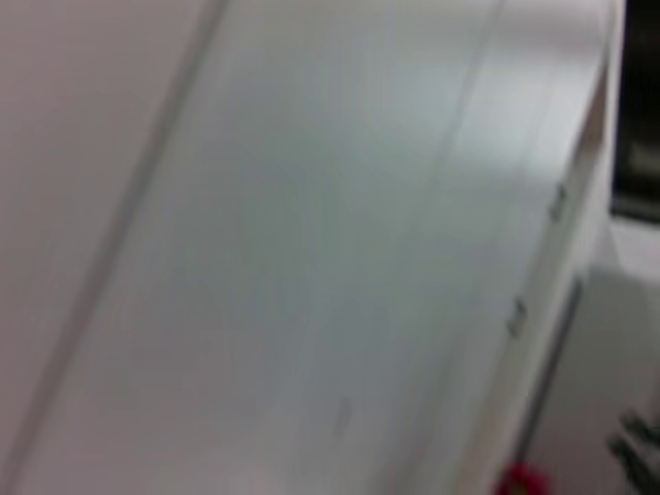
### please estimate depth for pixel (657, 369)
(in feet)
6.6 ft

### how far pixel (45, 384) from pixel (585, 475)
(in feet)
6.7 ft

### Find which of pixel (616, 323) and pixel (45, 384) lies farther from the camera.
pixel (616, 323)

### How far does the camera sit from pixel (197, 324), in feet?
1.2 ft

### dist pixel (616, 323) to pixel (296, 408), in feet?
5.9 ft

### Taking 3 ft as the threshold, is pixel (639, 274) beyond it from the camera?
yes

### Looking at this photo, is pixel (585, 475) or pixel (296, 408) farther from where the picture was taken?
pixel (585, 475)

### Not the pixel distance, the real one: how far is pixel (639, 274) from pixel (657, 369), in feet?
1.0 ft

